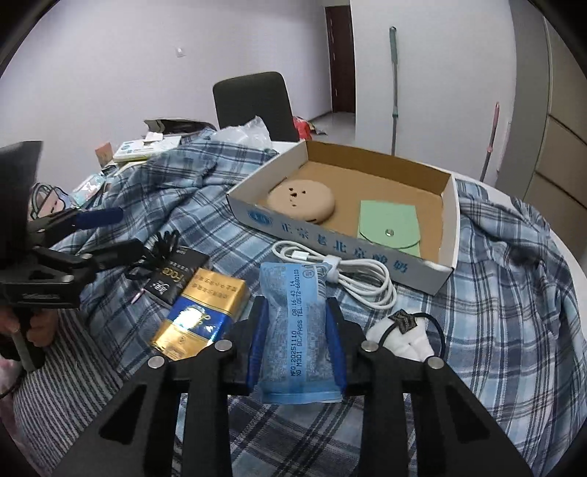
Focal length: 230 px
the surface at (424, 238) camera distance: 22 centimeters
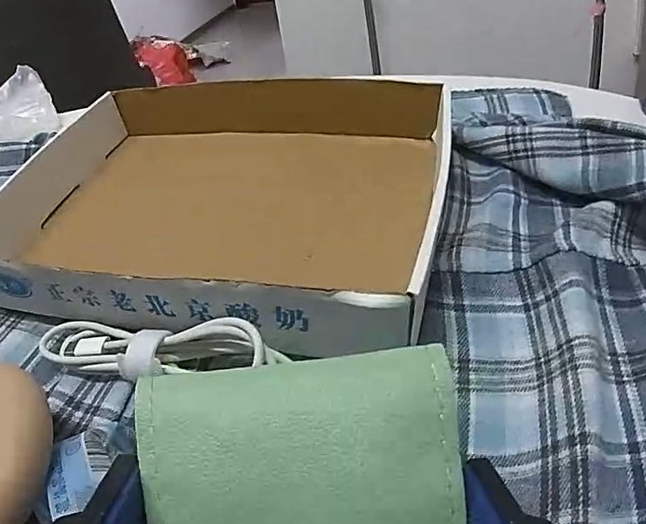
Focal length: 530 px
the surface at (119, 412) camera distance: 19 centimeters
